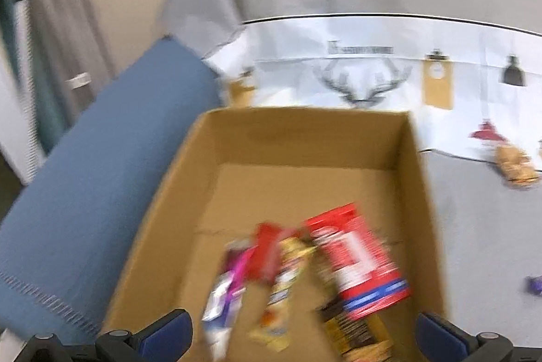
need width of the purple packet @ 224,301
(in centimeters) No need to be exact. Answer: About 4 cm across.
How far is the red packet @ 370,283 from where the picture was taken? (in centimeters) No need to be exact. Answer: Close to 33 cm.
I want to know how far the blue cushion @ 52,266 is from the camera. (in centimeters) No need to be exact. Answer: 26 cm, roughly.
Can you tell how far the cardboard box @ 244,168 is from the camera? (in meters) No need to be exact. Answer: It's roughly 0.50 m from the lens.
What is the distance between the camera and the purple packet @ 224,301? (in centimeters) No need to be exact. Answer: Depth: 35 cm.
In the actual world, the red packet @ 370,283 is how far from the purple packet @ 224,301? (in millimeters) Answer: My estimate is 154 mm.
